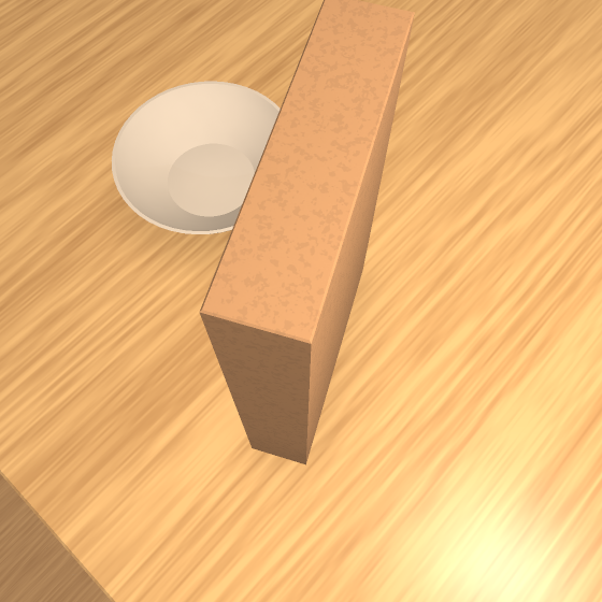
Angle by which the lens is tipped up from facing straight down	24 deg
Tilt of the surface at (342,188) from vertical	90 deg
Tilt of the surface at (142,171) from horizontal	43 deg
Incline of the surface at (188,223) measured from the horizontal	43 deg
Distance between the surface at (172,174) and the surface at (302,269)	33 centimeters
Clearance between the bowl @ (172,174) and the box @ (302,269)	4 centimeters
